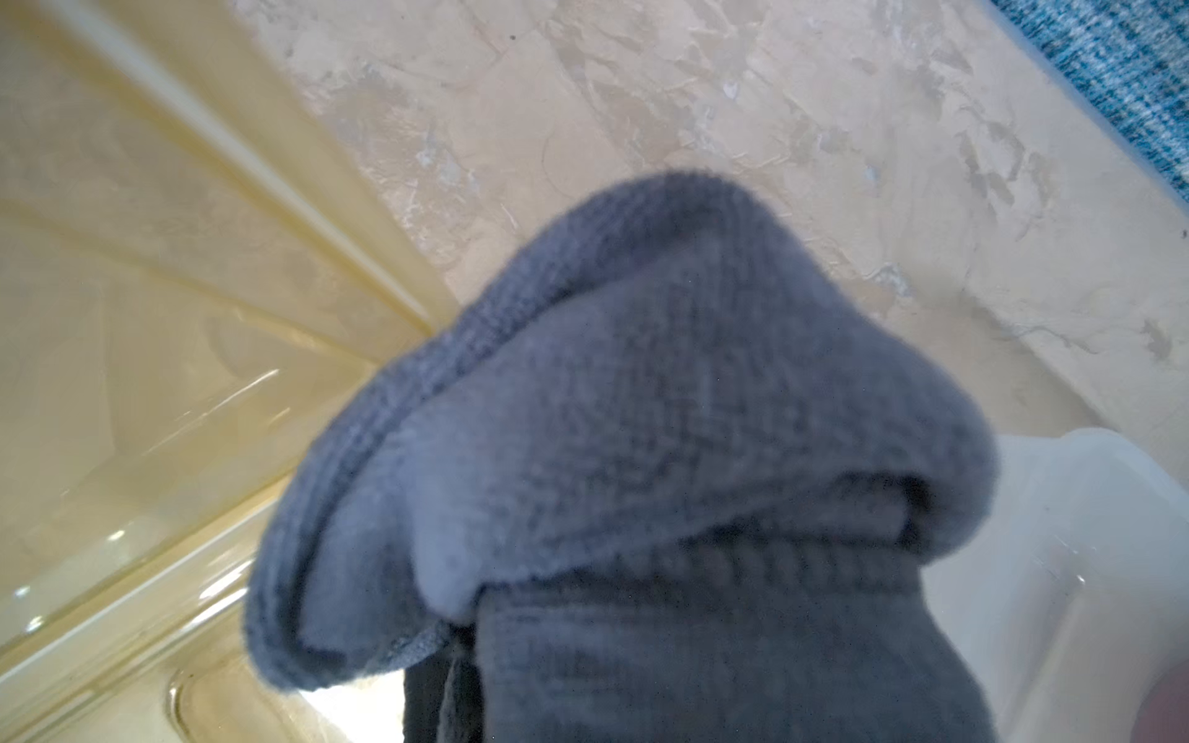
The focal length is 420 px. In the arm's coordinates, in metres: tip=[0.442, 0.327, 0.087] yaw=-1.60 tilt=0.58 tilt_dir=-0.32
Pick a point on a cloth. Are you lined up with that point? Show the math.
Cloth: pixel (1071, 32)
Spot straight below the gripper: (557, 522)
Gap right in the image ≈ 0.279 m
Gap up in the image ≈ 0.235 m
Image right, in the arm's axes = (cos(yaw), sin(yaw)) = (cos(-1.60), sin(-1.60)) = (-0.029, -1.000)
Image up, in the arm's axes = (-sin(yaw), cos(yaw)) = (1.000, -0.029)
Move = gap right × image right + gap up × image up = 0.279 × (-0.029, -1.000) + 0.235 × (1.000, -0.029) = (0.227, -0.286) m
New position = tip + move = (0.442, 0.327) + (0.227, -0.286) = (0.669, 0.041) m
Length of the move = √(0.227² + (-0.286)²) = 0.365 m
Lined up (within 0.02 m)? 0.365 ≥ 0.02, so no
